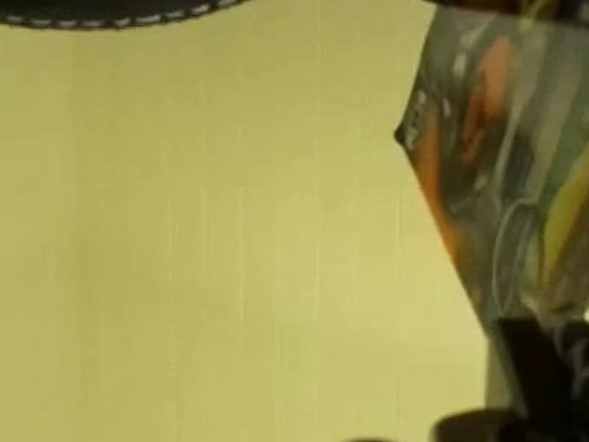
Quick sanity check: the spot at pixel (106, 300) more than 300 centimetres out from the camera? No
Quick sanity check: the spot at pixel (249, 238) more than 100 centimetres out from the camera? Yes
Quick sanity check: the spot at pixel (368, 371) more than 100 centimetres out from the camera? Yes
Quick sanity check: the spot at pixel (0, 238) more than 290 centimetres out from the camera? No
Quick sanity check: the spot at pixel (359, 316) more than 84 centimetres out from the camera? Yes
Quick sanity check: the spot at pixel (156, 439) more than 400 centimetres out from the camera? No
